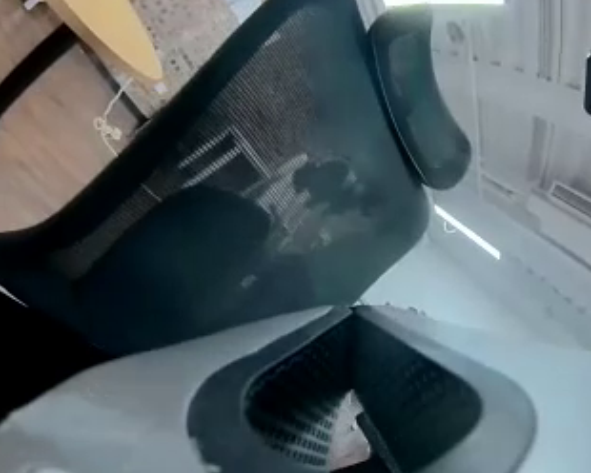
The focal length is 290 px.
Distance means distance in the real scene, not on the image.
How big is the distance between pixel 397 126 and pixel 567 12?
189.8 cm

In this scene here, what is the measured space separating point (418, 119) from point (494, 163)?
288.2cm

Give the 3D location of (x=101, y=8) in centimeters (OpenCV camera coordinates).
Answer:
(-43.3, -44.0, 43.4)

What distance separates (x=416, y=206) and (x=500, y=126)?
8.123 feet

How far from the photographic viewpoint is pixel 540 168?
6.610 feet

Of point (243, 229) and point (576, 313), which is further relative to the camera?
point (576, 313)

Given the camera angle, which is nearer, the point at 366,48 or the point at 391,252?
the point at 366,48

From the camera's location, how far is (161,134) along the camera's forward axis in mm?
239

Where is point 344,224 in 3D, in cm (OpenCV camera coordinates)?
(7.2, -1.7, 42.7)

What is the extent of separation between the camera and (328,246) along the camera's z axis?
42.9 centimetres

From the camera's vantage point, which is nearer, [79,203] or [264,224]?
[79,203]

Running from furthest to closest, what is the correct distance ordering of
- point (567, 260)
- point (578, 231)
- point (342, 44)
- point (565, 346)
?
point (565, 346), point (567, 260), point (578, 231), point (342, 44)

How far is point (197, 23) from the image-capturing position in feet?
6.158

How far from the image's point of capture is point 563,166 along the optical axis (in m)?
1.769

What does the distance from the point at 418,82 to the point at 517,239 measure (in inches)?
132.36

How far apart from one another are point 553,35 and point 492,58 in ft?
1.950

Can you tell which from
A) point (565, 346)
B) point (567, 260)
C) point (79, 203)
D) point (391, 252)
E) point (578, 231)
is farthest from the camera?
point (565, 346)

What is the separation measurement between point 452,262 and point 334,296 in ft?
13.081

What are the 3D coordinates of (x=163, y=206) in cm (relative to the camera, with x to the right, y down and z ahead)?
(-12.7, -2.4, 27.0)

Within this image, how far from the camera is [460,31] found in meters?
1.373

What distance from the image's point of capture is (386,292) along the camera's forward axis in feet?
13.040

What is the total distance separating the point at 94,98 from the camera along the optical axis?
159.6 cm

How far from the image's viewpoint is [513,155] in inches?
86.78
